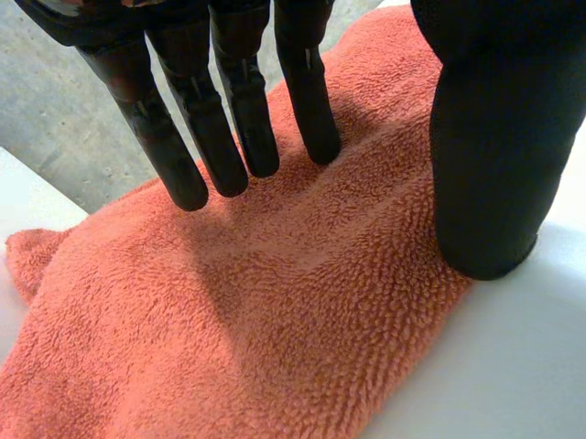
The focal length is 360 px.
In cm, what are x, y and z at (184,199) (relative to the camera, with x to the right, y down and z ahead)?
(-3.9, -0.8, 12.8)

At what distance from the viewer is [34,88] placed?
0.40 metres

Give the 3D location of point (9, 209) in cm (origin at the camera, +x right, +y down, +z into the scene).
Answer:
(-26.4, -1.2, 33.1)

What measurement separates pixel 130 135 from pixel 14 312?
0.29 metres

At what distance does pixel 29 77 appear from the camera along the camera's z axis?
1.289ft

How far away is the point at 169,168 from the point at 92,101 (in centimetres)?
37.6

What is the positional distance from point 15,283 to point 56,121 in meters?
0.28

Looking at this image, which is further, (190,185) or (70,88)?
(70,88)

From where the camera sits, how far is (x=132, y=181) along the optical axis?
45.7cm

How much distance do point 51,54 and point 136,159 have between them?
0.460ft

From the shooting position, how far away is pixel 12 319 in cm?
19.8

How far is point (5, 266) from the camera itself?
0.728 ft

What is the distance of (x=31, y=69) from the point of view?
392 millimetres

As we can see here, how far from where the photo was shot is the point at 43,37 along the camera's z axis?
0.39 m

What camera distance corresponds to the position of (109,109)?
0.43m

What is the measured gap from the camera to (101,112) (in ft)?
1.40

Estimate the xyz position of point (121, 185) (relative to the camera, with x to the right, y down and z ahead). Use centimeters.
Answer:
(-21.9, -4.8, 45.4)

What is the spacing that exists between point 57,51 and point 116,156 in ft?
0.41

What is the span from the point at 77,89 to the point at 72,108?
0.02 meters
